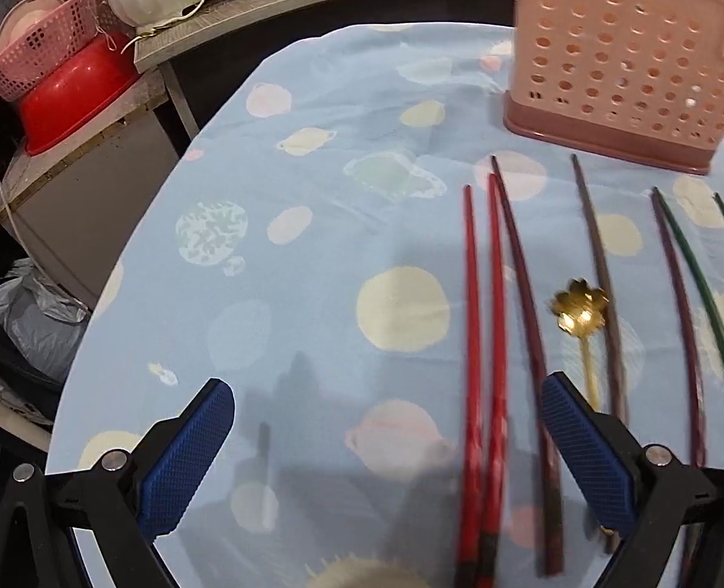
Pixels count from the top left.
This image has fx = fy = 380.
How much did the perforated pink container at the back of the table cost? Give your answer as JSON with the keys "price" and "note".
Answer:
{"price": null, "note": "The price can't be told from the photo."}
What's the depth to the light blue cloth at (322, 212)? (Unit: centimeters)
Answer:
22.5 centimetres.
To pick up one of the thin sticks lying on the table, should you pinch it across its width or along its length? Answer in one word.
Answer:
Width
Which sits further from the lens, the spot at pixel (205, 100) or the spot at pixel (595, 380)?
Answer:
The spot at pixel (205, 100).
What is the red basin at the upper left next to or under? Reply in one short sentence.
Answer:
The red basin is under a pink basket with holes.
